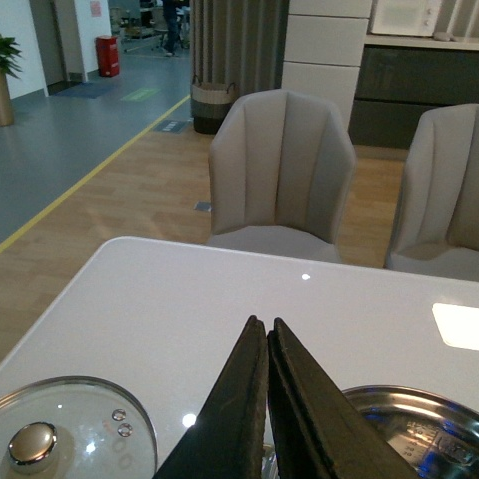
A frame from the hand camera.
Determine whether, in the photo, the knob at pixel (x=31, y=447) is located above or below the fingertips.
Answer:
below
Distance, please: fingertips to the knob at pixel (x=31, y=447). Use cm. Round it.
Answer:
about 39 cm
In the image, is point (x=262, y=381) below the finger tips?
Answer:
yes
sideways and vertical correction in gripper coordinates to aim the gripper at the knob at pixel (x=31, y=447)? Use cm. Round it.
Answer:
left: 20 cm and down: 29 cm
